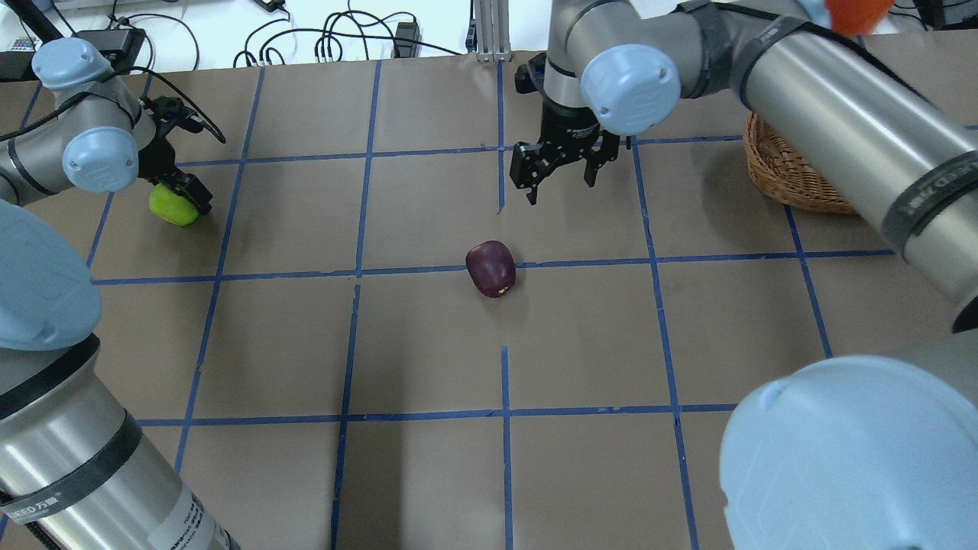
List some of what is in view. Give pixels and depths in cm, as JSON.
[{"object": "aluminium frame post", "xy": [491, 17], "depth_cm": 97.5}]
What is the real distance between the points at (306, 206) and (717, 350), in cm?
72.6
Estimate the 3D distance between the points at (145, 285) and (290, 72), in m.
0.501
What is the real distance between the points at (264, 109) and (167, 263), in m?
0.351
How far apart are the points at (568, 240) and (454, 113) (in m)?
0.346
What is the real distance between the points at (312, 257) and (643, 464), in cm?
61.8
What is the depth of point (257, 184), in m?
0.984
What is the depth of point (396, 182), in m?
0.963
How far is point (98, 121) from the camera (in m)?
0.638
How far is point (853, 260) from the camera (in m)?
0.857
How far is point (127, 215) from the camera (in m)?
0.971
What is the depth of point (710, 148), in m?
0.951
